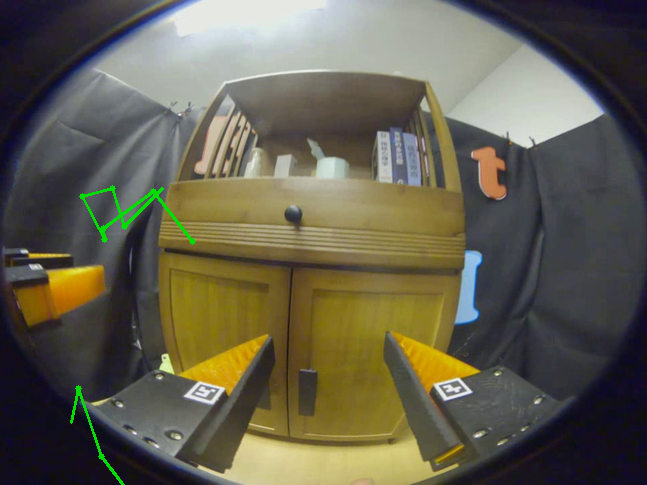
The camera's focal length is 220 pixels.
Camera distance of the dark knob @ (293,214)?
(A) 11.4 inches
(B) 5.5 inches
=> A
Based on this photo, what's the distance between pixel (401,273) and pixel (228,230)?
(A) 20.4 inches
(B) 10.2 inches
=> B
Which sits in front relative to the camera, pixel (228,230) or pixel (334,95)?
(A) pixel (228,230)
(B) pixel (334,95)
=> A
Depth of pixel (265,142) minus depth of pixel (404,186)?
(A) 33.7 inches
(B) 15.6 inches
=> B
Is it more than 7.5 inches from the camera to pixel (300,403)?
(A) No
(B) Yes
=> B
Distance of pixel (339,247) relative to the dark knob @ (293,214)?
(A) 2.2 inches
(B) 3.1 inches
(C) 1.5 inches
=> B
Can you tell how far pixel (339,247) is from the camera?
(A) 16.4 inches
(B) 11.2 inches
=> B
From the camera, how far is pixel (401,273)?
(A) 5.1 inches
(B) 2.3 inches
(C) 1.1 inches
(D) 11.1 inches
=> D
